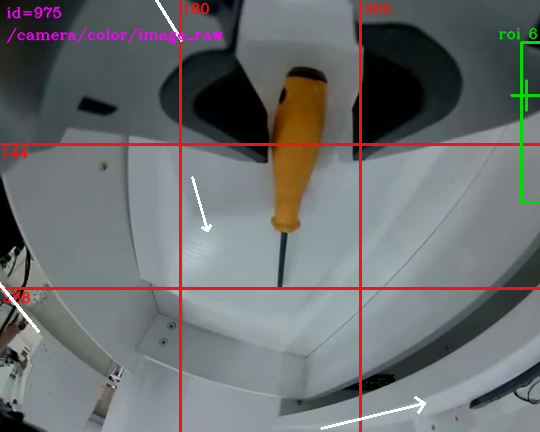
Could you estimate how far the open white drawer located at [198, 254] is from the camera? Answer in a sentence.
From where the picture was taken, the open white drawer located at [198, 254] is about 18.3cm away.
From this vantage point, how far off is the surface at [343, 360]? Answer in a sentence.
The image puts the surface at [343, 360] at a depth of 17.1cm.
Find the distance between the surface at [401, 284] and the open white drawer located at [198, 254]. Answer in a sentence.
distance from the surface at [401, 284] to the open white drawer located at [198, 254] is roughly 20.7cm
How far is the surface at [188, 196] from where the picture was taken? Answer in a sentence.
From the viewpoint of this photo, the surface at [188, 196] is 15.3cm away.
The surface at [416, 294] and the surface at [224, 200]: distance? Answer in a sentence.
The actual distance between the surface at [416, 294] and the surface at [224, 200] is close to 18.4cm.
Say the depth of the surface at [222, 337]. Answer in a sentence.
The surface at [222, 337] sits 27.1cm from the camera.
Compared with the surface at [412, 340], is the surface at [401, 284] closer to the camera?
no
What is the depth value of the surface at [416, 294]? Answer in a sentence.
By my estimate, the surface at [416, 294] is 11.7cm from the camera.
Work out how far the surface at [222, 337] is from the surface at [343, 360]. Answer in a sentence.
The straight-line distance between the surface at [222, 337] and the surface at [343, 360] is 20.1cm.
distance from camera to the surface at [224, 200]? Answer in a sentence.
The camera is separated from the surface at [224, 200] by 14.8cm.
